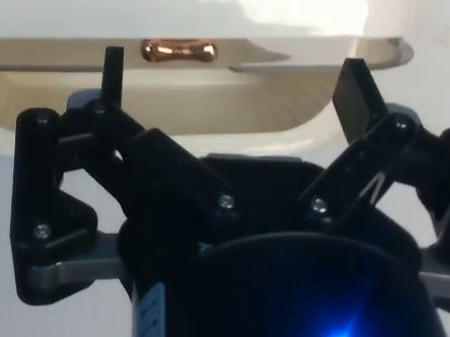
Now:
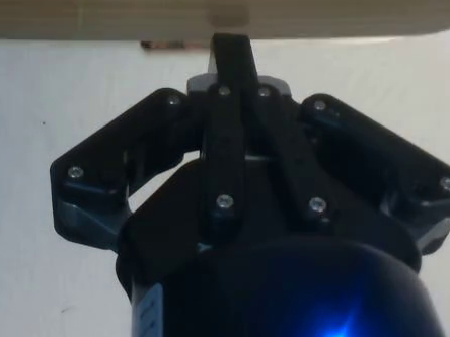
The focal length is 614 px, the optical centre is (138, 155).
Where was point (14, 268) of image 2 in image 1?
out of view
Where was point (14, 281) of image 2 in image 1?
out of view
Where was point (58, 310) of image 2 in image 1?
out of view
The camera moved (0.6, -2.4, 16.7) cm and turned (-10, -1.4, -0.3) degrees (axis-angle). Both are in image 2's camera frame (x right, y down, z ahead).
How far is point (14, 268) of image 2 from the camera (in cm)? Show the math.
In image 1: out of view, so can't triangulate
Depth: about 60.7 cm
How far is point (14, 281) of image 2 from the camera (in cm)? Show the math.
In image 1: out of view, so can't triangulate
Depth: about 61.5 cm
